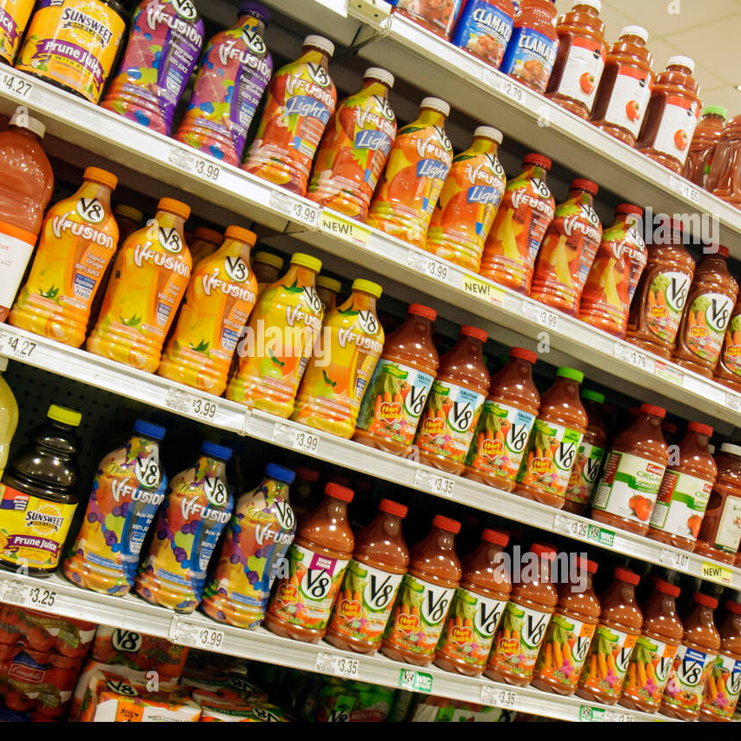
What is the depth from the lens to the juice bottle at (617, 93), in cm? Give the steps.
Edge pixels: (641, 27), (611, 135)
Real size parallel to the image plane: about 34.3 cm
Size in pixels = sqrt((641 - 611)^2 + (135 - 27)^2) = 112 px
Focal length: about 720 px
Distance from the camera = focal length * real size / size in pixels = 720 * 34.3 / 112 = 220.5 cm
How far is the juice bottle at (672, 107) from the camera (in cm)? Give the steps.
Edge pixels: (687, 56), (658, 163)
Real size parallel to the image plane: about 34.9 cm
Size in pixels = sqrt((687 - 658)^2 + (163 - 56)^2) = 111 px
Distance from the camera = focal length * real size / size in pixels = 720 * 34.9 / 111 = 226.4 cm
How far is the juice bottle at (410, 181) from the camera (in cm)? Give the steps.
Edge pixels: (441, 98), (395, 237)
Real size parallel to the image plane: about 39.6 cm
Size in pixels = sqrt((441 - 395)^2 + (237 - 98)^2) = 146 px
Distance from the camera = focal length * real size / size in pixels = 720 * 39.6 / 146 = 195.3 cm
